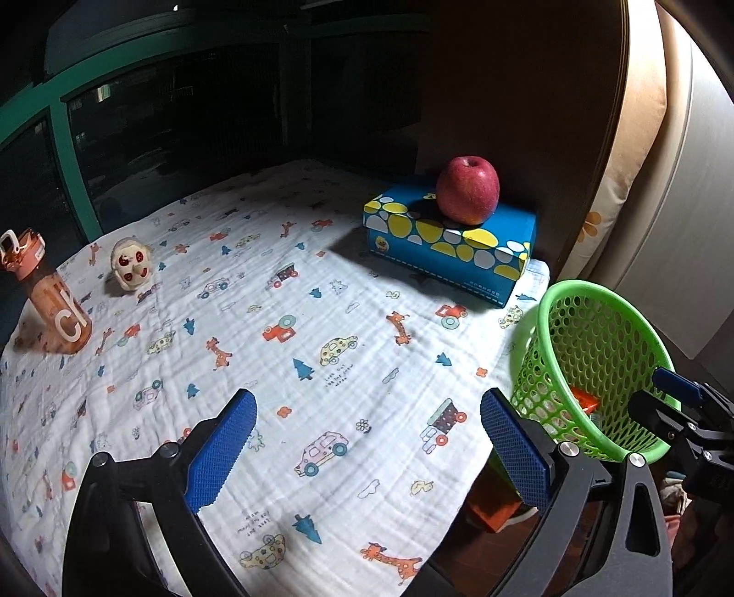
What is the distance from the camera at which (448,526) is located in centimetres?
17.6

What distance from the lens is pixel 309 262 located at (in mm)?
414

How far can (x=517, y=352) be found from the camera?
29.1 centimetres

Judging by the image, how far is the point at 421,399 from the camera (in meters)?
0.265

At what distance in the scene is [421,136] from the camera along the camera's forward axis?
419 millimetres

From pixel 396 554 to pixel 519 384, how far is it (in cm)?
23.5

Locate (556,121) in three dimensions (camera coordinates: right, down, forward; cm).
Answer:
(26.9, -27.1, 26.2)

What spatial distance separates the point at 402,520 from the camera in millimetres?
185

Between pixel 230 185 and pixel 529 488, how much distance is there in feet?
2.524

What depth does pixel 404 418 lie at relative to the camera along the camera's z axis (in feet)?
0.827

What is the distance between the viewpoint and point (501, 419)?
92mm

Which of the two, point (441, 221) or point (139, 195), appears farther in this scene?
point (139, 195)

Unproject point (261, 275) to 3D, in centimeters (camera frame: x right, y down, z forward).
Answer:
(-15.4, -5.5, 39.4)

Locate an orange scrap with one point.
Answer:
[584,401]

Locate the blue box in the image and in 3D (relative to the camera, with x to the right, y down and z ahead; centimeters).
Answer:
(493, 289), at (16.4, -3.0, 33.6)

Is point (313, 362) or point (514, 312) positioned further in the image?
point (514, 312)

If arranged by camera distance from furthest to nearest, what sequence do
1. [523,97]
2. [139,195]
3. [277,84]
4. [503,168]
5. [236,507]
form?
1. [277,84]
2. [139,195]
3. [503,168]
4. [523,97]
5. [236,507]

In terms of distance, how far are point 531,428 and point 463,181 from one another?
0.938ft

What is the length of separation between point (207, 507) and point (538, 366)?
0.372 m
